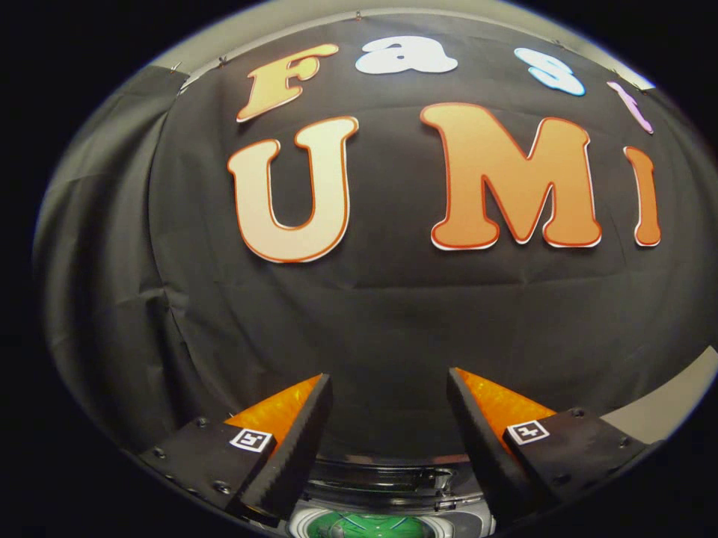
Q1. Point to the black cloth wall.
A1. column 388, row 314

